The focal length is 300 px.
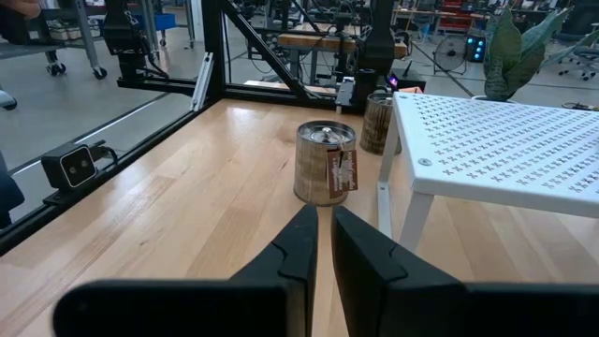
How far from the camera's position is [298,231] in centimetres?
8.2

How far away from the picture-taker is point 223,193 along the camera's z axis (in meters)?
0.41

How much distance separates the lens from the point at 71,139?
219.7cm

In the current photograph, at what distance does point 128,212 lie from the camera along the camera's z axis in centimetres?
36.8

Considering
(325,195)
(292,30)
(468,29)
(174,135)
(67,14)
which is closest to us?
(325,195)

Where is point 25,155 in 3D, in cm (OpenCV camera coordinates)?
(-176.9, -7.4, 195.6)

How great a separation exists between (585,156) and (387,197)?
21.1 centimetres

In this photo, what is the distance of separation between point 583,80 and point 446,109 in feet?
17.69

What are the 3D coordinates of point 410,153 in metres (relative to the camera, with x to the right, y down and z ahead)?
(0.089, -0.011, 0.240)

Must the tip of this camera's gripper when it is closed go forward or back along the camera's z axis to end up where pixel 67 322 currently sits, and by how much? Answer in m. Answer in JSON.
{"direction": "back", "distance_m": 0.074}

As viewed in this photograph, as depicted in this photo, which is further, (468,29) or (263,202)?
(468,29)

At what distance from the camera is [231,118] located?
0.65 m

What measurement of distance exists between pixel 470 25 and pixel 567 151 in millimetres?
4580

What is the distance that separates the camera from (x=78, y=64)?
400.8cm

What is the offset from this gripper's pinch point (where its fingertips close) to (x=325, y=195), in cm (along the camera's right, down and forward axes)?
(2.4, 1.7, 28.0)

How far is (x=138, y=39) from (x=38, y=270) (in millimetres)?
628

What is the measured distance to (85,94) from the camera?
305.2 centimetres

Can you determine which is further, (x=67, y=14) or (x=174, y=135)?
(x=67, y=14)

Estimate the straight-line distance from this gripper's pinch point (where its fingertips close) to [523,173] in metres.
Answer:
0.19

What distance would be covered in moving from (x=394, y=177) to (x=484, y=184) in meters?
0.27

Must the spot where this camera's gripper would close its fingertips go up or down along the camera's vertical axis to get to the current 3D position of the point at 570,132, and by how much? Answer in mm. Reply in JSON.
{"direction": "up", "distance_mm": 52}

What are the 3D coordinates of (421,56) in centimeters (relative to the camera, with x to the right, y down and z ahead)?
(165.2, -148.3, 405.9)

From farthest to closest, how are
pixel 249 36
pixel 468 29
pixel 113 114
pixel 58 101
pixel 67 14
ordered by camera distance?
1. pixel 468 29
2. pixel 67 14
3. pixel 58 101
4. pixel 113 114
5. pixel 249 36

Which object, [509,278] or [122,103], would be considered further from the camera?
[122,103]

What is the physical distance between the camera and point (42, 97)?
2.88 metres

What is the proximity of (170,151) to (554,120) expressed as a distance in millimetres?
523

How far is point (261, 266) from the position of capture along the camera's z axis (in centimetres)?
6.4
